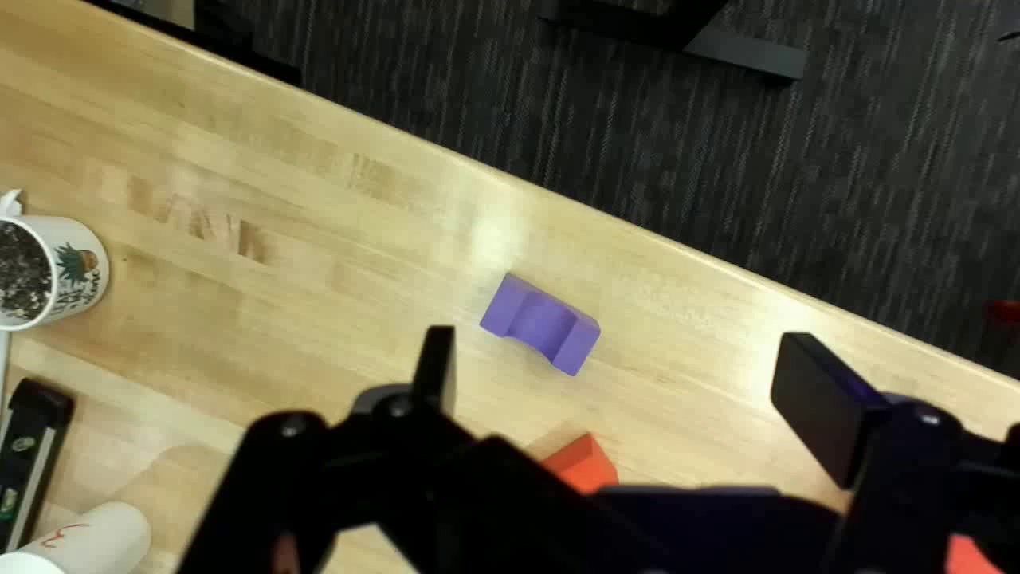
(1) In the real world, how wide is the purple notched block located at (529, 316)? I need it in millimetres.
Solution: 38 mm
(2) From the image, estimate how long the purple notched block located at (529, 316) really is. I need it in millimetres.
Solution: 76 mm
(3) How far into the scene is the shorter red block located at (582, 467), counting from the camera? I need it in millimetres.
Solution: 409 mm
